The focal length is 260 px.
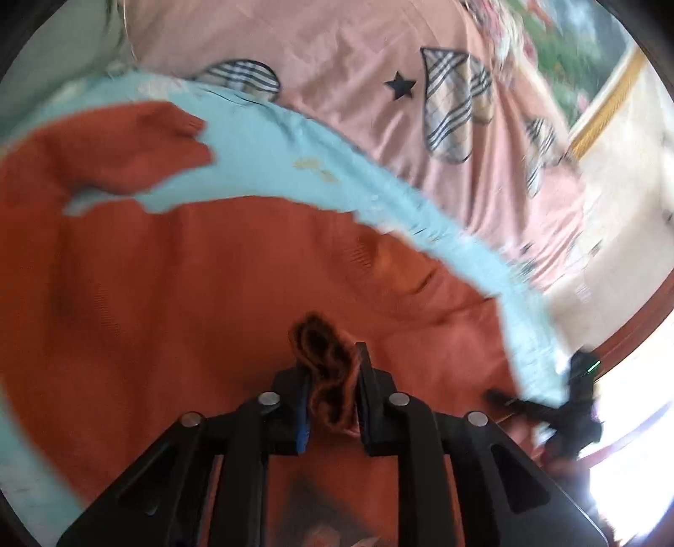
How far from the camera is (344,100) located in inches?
11.93

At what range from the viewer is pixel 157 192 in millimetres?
146

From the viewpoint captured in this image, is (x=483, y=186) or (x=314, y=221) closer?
(x=314, y=221)

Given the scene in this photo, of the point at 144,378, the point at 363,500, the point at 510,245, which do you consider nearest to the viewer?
the point at 144,378

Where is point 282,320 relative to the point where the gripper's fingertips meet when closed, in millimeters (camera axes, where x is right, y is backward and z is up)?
(-29, -21, 13)

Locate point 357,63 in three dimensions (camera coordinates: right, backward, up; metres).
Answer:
(0.036, -0.259, 0.299)

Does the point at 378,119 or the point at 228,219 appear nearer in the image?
the point at 228,219

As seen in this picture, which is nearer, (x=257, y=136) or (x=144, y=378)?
(x=144, y=378)

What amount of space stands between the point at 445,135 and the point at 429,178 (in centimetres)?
8.4

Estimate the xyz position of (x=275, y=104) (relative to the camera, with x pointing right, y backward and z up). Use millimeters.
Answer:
(-75, -284, 240)

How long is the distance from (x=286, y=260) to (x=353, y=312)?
0.065 meters

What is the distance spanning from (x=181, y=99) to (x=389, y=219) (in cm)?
30.2

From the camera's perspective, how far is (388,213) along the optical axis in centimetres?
33.9

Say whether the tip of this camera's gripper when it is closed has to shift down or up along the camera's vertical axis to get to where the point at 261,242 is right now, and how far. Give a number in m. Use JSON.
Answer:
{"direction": "up", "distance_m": 0.062}

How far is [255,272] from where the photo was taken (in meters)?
0.155

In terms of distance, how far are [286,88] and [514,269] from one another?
68.6cm

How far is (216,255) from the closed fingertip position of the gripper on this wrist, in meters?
0.085

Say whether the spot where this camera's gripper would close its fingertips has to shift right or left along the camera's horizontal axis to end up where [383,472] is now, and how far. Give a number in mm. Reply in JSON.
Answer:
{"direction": "right", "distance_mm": 32}

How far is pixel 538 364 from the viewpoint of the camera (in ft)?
1.405

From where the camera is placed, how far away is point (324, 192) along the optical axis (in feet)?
0.884

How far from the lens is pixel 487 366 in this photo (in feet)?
0.940

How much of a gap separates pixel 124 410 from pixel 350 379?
3.93 inches

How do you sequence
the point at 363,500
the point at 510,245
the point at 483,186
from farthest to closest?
the point at 510,245 > the point at 483,186 > the point at 363,500

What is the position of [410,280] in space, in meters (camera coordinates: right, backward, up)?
(0.086, -0.272, 0.004)

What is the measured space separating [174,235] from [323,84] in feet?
1.003

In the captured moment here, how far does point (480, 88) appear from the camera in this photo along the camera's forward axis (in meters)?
0.279

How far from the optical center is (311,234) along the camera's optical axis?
0.206 metres
